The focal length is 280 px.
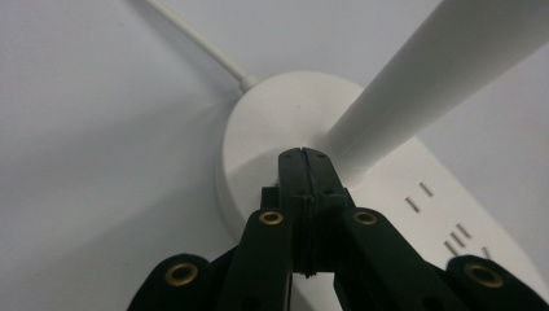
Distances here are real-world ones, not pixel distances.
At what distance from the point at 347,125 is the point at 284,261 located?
0.059 m

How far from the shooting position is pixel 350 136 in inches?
3.68

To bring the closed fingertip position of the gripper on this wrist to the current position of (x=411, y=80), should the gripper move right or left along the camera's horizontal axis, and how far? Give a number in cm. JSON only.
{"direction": "right", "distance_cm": 2.6}

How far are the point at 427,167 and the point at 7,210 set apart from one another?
183 millimetres

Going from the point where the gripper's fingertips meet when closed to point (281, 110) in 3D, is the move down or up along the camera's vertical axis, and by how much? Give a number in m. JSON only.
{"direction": "up", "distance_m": 0.028}

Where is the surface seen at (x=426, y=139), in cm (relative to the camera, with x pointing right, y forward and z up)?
(10.3, 19.0, 1.1)

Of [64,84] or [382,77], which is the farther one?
[64,84]

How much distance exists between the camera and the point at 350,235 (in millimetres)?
67

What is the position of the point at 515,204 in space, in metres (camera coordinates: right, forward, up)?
(0.162, 0.187, -0.032)

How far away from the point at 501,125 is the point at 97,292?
0.923ft

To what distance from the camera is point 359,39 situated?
21.6cm

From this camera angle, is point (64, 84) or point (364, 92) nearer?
point (364, 92)

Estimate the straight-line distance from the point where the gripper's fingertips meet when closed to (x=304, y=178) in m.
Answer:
0.030

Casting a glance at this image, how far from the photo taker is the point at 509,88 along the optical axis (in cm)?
24.4

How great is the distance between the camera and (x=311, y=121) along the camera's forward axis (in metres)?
0.129

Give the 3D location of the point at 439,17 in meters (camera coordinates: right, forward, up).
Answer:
(0.037, 0.062, 0.031)

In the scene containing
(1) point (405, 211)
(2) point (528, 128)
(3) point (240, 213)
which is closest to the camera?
(3) point (240, 213)

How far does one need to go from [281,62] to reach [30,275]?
163mm

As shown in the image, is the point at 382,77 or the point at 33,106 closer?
the point at 382,77

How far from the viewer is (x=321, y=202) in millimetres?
75

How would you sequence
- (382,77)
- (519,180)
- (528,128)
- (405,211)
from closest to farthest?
1. (382,77)
2. (405,211)
3. (519,180)
4. (528,128)

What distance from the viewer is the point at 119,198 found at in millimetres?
122

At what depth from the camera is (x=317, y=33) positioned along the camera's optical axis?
20.6 cm

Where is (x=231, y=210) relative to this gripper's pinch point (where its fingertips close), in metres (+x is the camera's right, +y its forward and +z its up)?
(-0.027, -0.002, -0.014)

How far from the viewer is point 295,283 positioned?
0.087 m

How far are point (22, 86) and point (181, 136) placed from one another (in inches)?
3.02

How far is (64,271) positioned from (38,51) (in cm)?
11.1
